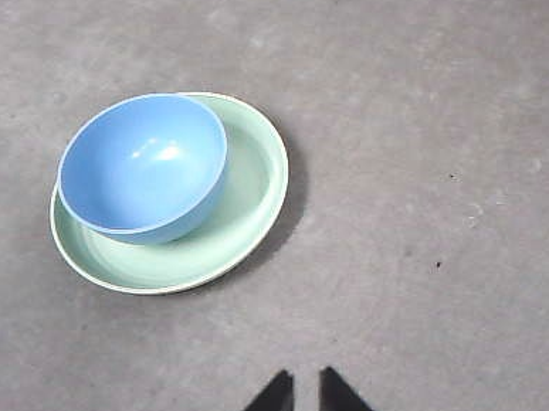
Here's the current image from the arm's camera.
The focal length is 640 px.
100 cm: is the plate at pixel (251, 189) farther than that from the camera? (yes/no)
no
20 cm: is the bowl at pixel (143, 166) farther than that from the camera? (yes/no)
yes
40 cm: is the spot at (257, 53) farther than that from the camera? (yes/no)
yes
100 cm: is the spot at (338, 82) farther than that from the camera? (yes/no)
no
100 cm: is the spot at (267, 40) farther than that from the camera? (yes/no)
no
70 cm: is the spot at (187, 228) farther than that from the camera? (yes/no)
no
